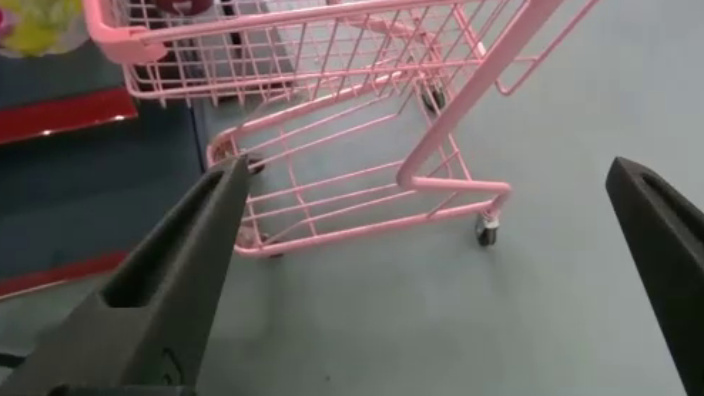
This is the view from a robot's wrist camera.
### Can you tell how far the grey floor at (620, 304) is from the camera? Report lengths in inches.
about 41.2 in

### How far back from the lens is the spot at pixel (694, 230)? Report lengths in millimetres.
about 81 mm

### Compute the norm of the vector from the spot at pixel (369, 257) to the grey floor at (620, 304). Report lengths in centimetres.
about 59.1 cm

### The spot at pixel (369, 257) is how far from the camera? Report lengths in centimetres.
about 106.0 cm

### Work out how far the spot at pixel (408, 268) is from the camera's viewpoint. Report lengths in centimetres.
about 105.6 cm

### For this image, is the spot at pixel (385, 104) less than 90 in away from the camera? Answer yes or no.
yes

